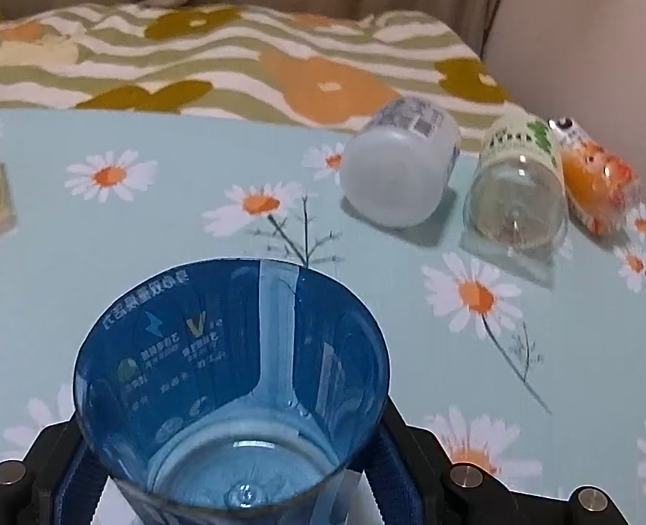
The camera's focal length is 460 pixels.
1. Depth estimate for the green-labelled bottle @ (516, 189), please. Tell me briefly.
The camera is 25 cm from the green-labelled bottle @ (516, 189).
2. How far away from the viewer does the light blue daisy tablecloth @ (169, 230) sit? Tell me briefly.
The depth is 24 cm.
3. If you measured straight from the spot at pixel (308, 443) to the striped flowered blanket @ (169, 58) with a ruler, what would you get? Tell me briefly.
Roughly 93 cm.
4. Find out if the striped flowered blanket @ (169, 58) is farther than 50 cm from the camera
Yes.
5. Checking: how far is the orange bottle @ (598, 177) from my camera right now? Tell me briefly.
I'd say 29 cm.
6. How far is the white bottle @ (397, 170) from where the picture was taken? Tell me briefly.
24 cm.
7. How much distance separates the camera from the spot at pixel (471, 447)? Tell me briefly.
Looks like 18 cm.
